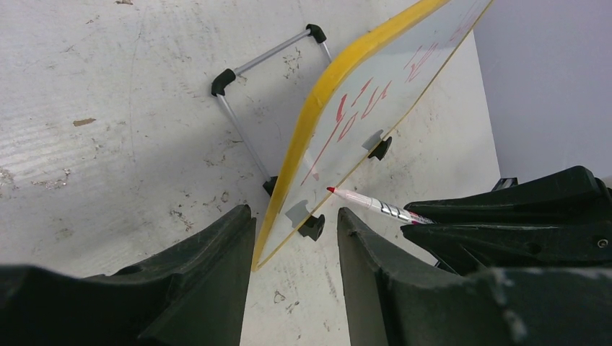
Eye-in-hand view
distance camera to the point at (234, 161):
27.0 centimeters
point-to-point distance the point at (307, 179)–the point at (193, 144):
12.4 centimeters
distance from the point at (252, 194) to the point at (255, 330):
12.2 centimeters
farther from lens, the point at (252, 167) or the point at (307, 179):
The point at (252, 167)
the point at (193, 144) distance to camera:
24.7 centimeters
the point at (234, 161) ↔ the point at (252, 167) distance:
1.9 centimeters
